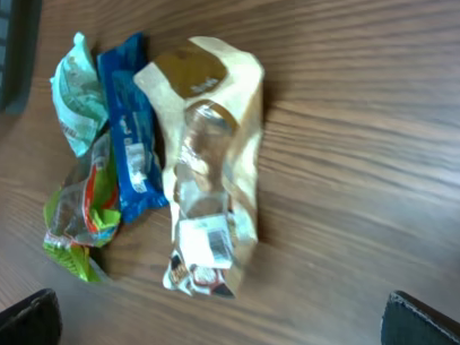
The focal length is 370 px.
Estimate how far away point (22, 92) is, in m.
0.55
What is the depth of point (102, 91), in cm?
41.7
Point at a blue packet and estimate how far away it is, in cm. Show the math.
Position in the image: (121, 62)
Opposite edges: (119, 46), (146, 208)
Apparent span = sqrt((146 - 119)^2 + (208 - 46)^2) = 164 px
Physical span: about 16.8 cm
Distance = focal length * physical span / apparent span = 370 * 16.8 / 164 = 37.9 cm
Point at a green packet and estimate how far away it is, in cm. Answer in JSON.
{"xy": [83, 215], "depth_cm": 36.5}
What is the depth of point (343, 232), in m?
0.26
